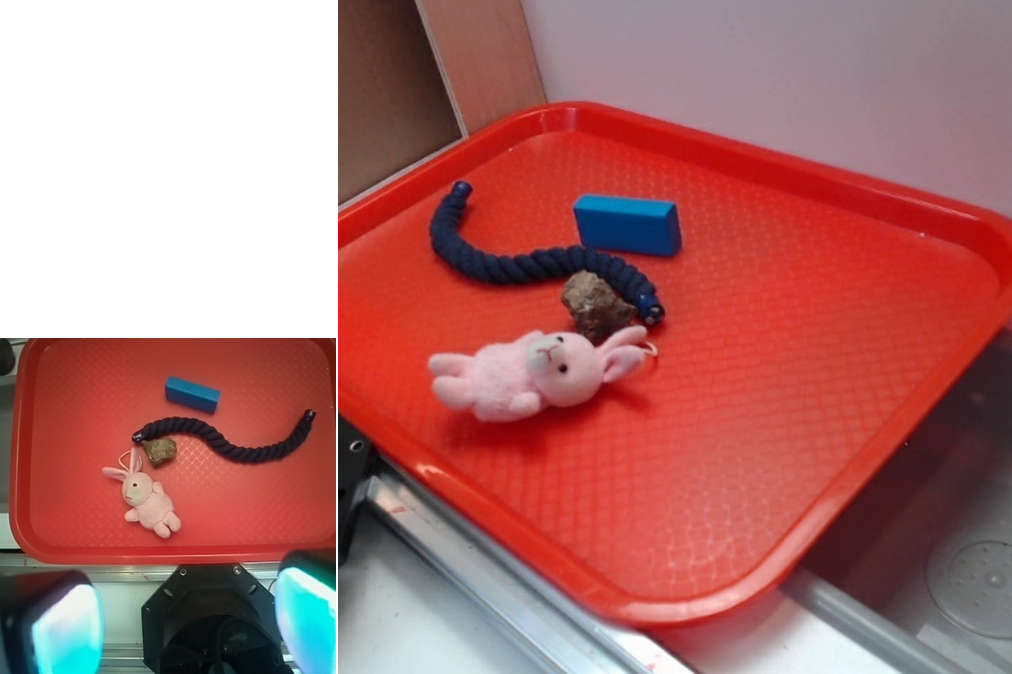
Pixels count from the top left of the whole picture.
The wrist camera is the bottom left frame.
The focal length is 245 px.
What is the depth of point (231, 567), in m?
0.269
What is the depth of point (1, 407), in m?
0.291
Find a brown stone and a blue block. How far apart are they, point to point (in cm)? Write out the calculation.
Brown stone: at (159, 451), depth ~ 26.7 cm
Blue block: at (192, 395), depth ~ 26.6 cm
Offset in the image plane ~ 7.1 cm
Depth offset = 26.7 - 26.6 = 0.1 cm
Straight-line distance = sqrt(offset in the image plane**2 + depth offset**2) = sqrt(7.1**2 + 0.1**2) = 7.1 cm
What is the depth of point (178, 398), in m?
0.281
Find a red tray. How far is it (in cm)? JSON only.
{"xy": [187, 554], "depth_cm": 26.7}
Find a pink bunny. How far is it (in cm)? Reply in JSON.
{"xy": [146, 496], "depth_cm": 25.4}
